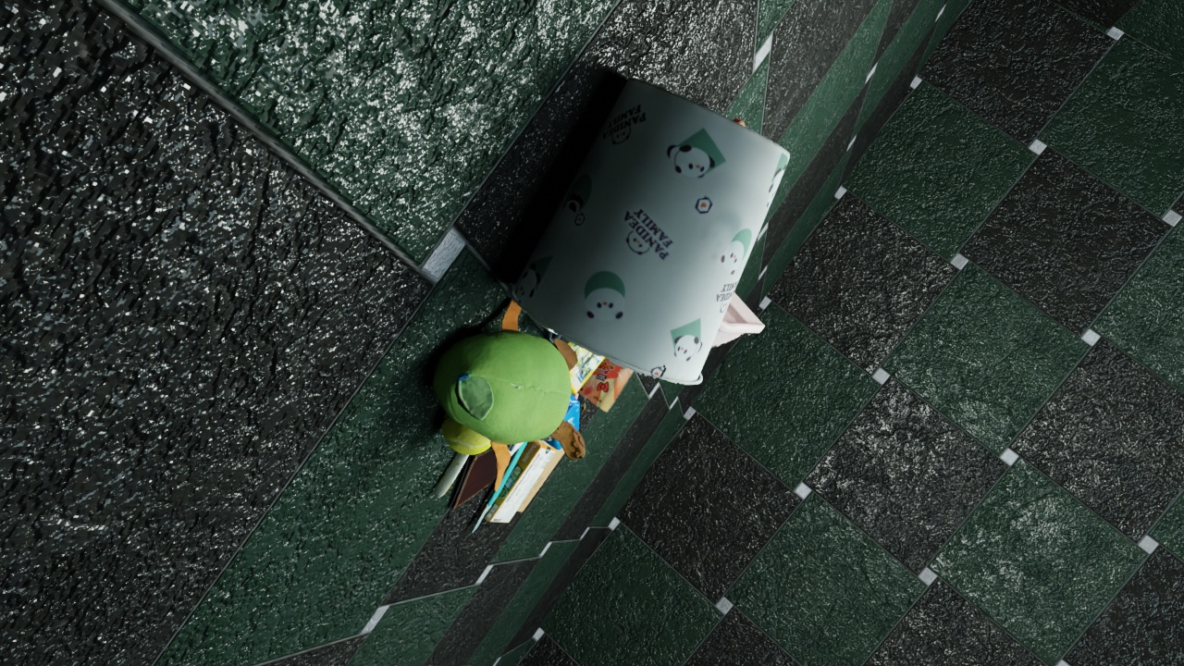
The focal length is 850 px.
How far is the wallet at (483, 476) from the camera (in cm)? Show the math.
Opposite edges: (495, 443), (455, 509)
Physical span ≈ 11.1 cm
Span in pixels = √((495 - 455)² + (509 - 443)²) = 77 px
Depth = focal length · physical span / span in pixels = 850 · 11.1 / 77 = 122.5 cm
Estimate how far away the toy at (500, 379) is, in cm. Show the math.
Opposite edges: (511, 300), (511, 444)
Physical span ≈ 15.8 cm
Span in pixels = 444 - 300 = 144 px
Depth = focal length · physical span / span in pixels = 850 · 15.8 / 144 = 93.3 cm
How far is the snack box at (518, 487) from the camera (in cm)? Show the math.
Opposite edges: (546, 443), (498, 524)
Physical span ≈ 15.8 cm
Span in pixels = √((546 - 498)² + (524 - 443)²) = 94 px
Depth = focal length · physical span / span in pixels = 850 · 15.8 / 94 = 142.9 cm
